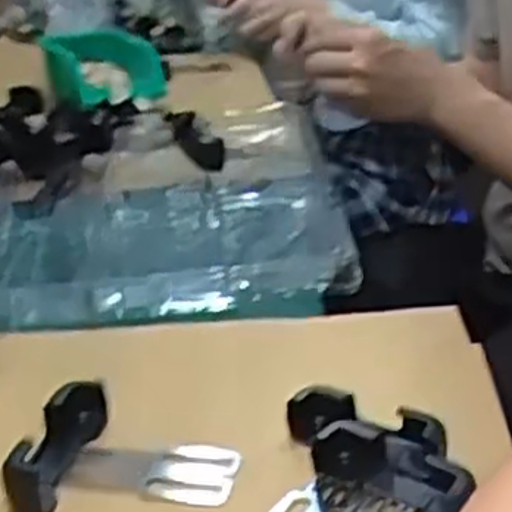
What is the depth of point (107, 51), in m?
1.127
